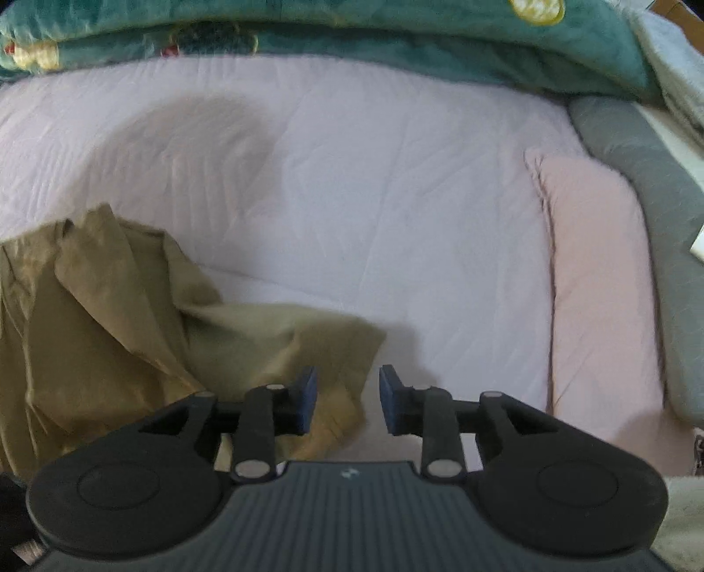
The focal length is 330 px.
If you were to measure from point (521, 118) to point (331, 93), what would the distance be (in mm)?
334

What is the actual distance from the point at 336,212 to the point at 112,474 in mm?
326

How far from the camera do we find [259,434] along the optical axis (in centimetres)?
6.8

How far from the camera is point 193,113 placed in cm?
36.5

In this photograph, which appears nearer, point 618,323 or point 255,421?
point 255,421

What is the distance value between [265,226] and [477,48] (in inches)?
14.82

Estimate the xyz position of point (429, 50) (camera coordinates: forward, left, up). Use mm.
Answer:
(350, -110, 342)

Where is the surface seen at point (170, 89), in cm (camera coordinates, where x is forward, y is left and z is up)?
(37.4, 27.7, 32.0)

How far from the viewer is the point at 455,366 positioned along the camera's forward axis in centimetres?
30.6

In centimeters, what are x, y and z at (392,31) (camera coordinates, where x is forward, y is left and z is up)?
(32.9, -5.7, 35.5)

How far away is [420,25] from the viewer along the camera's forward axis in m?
0.310

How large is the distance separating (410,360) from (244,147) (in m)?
0.311

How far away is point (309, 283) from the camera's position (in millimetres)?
315

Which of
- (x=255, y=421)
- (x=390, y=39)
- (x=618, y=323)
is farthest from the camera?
(x=390, y=39)

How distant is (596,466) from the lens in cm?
4.7

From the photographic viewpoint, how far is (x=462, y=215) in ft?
1.200

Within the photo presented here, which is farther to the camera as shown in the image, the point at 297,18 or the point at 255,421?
the point at 297,18

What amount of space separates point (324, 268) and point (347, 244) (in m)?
0.036

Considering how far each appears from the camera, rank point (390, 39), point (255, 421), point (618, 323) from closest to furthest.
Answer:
1. point (255, 421)
2. point (618, 323)
3. point (390, 39)

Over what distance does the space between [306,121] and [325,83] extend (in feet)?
0.303

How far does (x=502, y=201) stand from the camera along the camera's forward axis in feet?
1.258

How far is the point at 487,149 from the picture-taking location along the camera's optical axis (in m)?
0.411

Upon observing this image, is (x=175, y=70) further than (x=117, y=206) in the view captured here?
Yes
